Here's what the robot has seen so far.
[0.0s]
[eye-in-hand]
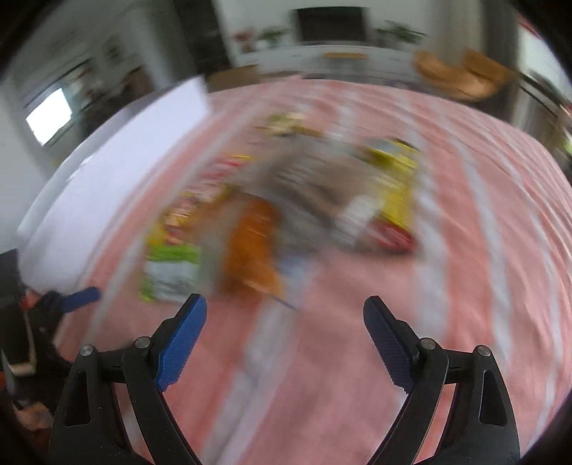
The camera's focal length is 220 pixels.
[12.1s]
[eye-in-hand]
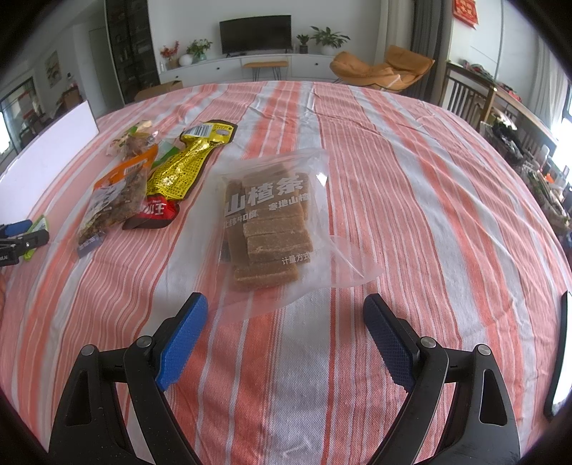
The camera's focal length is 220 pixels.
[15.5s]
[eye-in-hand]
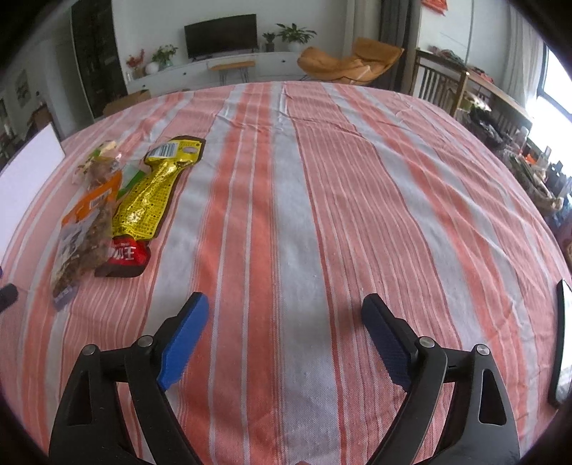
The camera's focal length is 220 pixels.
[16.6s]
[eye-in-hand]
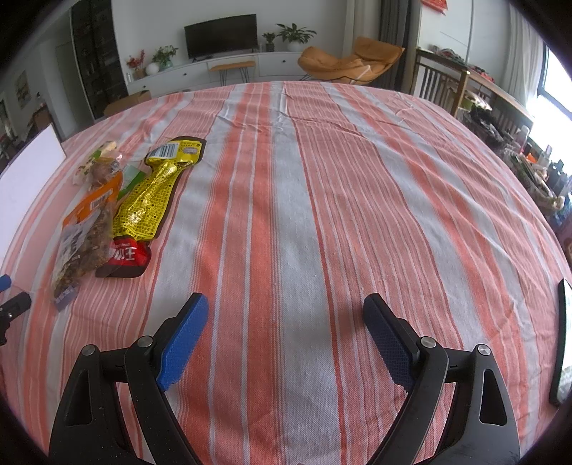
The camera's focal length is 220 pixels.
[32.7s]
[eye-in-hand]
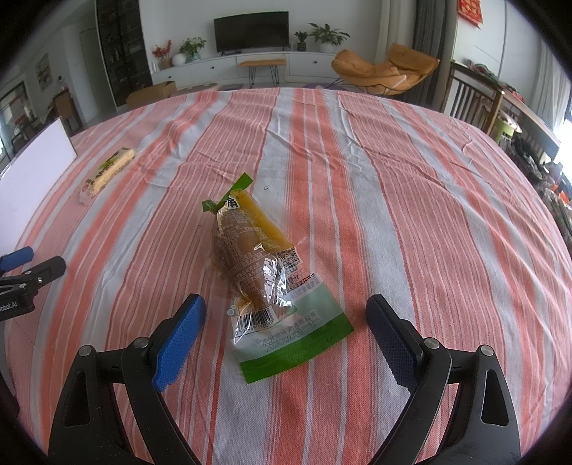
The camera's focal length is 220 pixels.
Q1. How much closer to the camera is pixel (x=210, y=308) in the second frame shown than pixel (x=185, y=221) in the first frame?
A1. 4.6 in

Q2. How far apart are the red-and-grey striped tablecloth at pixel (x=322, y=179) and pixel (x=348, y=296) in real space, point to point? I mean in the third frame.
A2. about 3.9 in

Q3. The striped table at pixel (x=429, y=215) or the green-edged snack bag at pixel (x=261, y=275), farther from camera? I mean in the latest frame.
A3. the striped table

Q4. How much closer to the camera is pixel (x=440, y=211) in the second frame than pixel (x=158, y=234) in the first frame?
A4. 2.3 in

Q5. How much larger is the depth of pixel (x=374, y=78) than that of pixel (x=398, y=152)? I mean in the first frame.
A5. about 62.8 in

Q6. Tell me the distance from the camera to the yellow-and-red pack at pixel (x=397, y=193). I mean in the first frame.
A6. about 7.2 in

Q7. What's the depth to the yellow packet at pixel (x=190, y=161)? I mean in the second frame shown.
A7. about 7.3 in

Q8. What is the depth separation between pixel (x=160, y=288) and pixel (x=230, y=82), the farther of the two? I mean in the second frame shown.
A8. about 78.5 in

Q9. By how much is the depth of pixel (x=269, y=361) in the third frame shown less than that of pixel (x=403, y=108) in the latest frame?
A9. 9.1 in

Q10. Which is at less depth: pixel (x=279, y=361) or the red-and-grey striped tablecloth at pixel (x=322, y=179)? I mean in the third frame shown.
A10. pixel (x=279, y=361)

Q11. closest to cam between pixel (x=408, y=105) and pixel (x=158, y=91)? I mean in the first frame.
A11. pixel (x=408, y=105)

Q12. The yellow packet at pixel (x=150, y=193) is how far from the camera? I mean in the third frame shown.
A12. about 6.0 in

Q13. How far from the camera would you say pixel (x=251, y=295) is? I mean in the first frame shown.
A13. about 6.4 in

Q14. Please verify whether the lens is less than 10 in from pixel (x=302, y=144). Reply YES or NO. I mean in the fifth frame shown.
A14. YES

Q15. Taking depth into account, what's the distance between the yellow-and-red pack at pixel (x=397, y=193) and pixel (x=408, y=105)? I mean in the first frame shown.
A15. about 11.1 in

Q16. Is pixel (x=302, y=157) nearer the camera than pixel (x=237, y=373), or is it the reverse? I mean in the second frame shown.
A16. pixel (x=237, y=373)

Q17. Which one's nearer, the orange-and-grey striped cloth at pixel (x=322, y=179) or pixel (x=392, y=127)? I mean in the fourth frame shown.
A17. the orange-and-grey striped cloth at pixel (x=322, y=179)

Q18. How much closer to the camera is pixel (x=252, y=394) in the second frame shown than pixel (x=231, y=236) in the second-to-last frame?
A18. 2.3 in

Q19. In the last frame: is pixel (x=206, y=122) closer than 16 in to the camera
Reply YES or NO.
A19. YES

